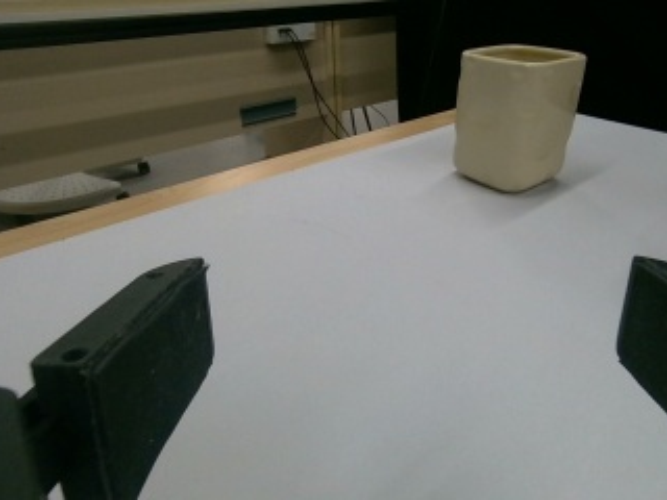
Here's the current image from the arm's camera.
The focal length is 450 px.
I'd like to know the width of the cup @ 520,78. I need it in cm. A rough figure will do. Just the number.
10
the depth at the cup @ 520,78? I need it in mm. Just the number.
336
